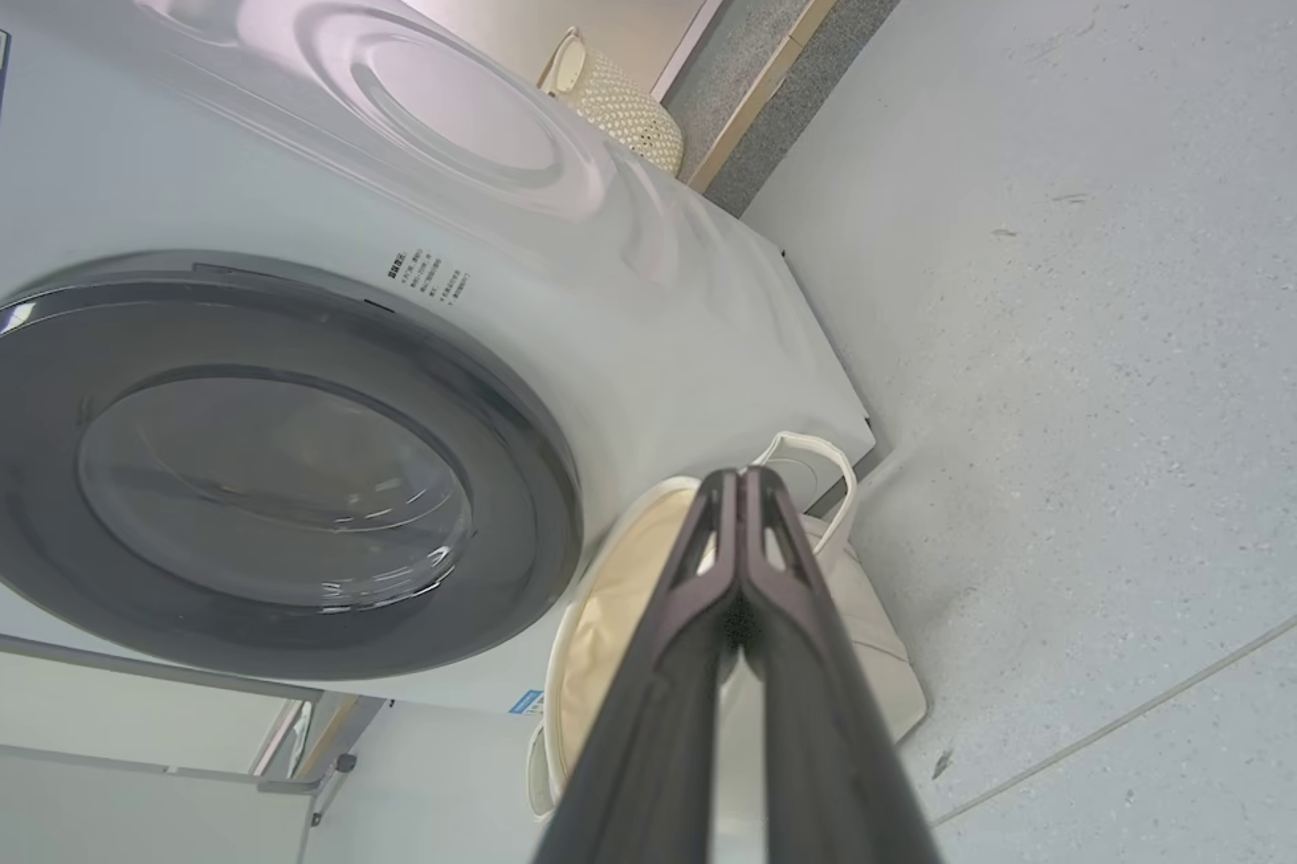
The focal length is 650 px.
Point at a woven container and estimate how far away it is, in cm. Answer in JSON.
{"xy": [612, 105], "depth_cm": 109.7}
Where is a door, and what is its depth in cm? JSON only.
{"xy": [522, 475], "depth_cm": 54.5}
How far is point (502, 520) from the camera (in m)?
0.584
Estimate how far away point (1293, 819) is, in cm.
35.1
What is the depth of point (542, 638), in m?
0.770
